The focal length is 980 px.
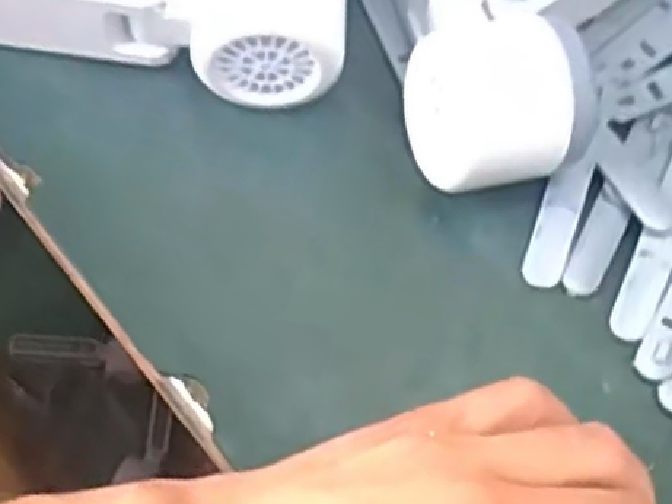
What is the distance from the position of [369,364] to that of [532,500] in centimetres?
12.9

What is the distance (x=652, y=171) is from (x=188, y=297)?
19.1 cm

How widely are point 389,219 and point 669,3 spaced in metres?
0.16

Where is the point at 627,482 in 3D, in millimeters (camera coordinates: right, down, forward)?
(81, 65, 278)

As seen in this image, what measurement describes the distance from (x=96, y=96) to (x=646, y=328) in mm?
235

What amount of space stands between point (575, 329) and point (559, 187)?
0.191 ft

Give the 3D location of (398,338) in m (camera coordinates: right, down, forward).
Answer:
(0.024, 0.034, 0.388)

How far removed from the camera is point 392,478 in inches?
10.79

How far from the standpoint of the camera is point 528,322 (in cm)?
39.0

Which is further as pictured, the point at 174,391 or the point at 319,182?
the point at 319,182

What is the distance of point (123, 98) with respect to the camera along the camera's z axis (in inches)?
15.88

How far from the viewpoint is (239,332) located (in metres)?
0.39

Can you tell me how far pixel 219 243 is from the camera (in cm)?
39.3

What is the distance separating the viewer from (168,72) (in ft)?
1.34

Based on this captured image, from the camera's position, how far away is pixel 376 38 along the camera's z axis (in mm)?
430

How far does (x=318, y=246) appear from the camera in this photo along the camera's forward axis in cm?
39.6

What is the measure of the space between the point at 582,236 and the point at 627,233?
0.057 ft

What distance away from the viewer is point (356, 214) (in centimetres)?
39.9

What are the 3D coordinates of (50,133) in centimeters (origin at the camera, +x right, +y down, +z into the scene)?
(-11.5, -4.8, 39.4)

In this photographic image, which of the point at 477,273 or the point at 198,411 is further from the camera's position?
the point at 477,273
